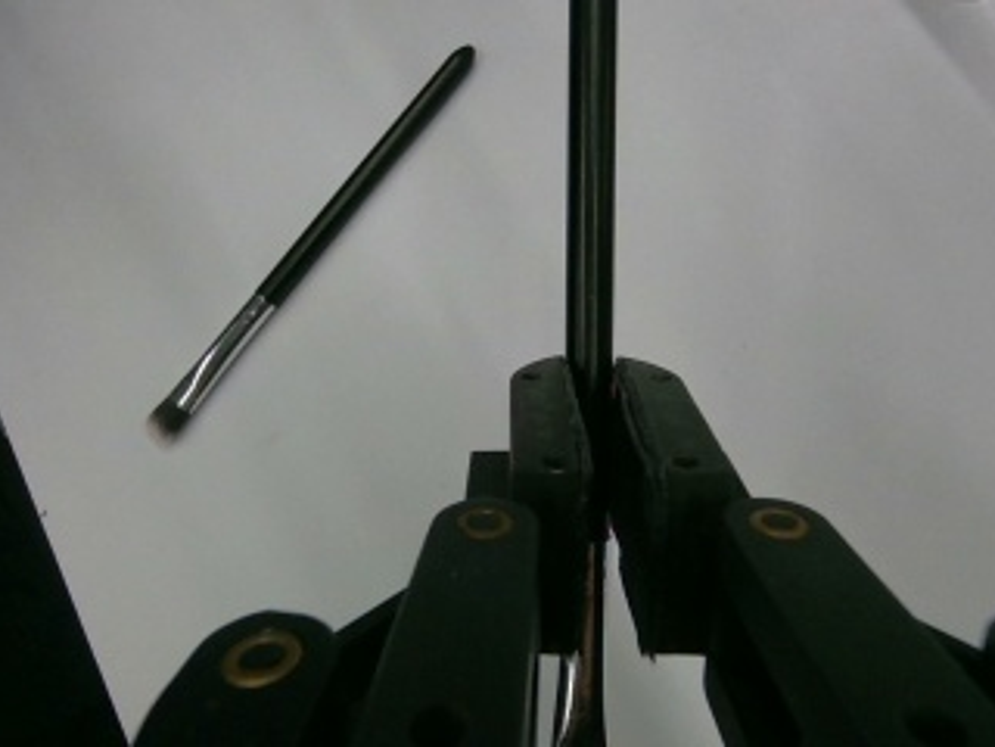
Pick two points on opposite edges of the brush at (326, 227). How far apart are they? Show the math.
Real span ~ 14.8 cm
Endpoints: (161, 428), (472, 51)
Apparent span = sqrt((472 - 161)**2 + (428 - 51)**2) = 489 px
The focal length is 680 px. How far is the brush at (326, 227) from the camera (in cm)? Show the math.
Distance from the camera = focal length * real span / apparent span = 680 * 14.8 / 489 = 20.6 cm
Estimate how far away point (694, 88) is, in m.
0.207
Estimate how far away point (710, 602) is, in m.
0.074
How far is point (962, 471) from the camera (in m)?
0.182
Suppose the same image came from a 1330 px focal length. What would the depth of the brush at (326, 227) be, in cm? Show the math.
Distance from the camera = focal length * real span / apparent span = 1330 * 14.8 / 489 = 40.3 cm
